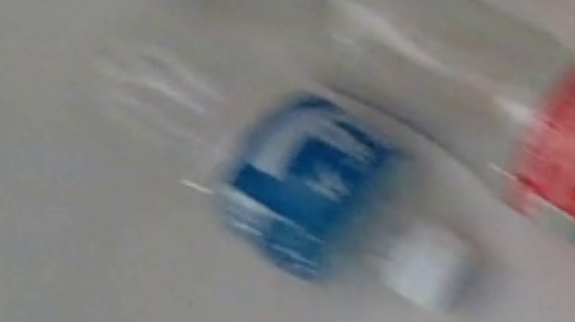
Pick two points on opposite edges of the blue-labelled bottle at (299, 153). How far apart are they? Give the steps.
Actual span ≈ 6.3 cm
Edge pixels: (238, 234), (339, 102)
Apparent span = √((339 - 238)² + (234 - 102)²) = 166 px
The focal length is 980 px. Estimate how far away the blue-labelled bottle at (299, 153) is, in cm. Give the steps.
Distance = focal length · actual span / apparent span = 980 · 6.3 / 166 = 37.2 cm
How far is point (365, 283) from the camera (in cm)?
39.2
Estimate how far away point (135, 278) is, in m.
0.441
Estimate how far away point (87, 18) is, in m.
0.478
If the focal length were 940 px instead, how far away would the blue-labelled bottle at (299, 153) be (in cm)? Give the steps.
Distance = focal length · actual span / apparent span = 940 · 6.3 / 166 = 35.7 cm
